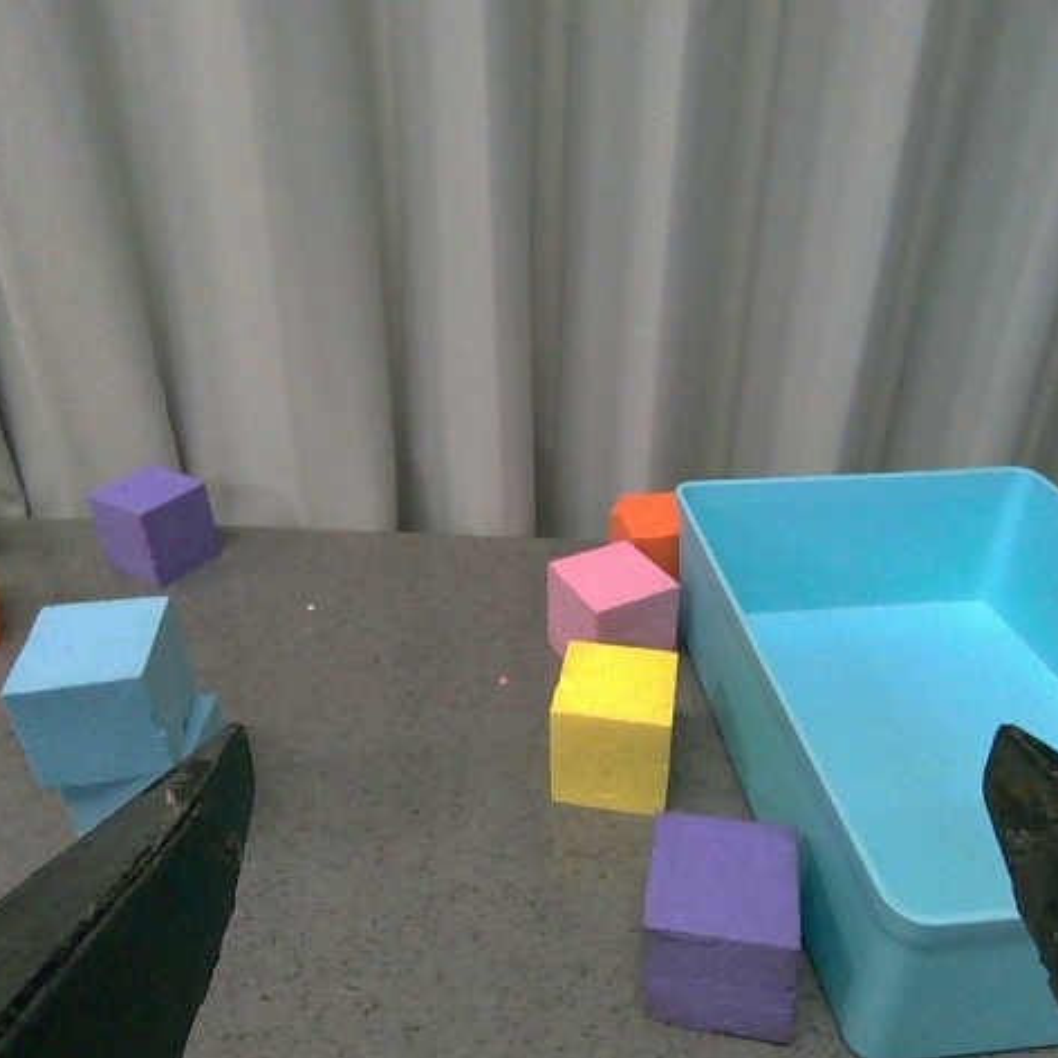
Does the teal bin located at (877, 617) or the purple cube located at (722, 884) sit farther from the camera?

the teal bin

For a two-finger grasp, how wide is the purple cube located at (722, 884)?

5.8 cm

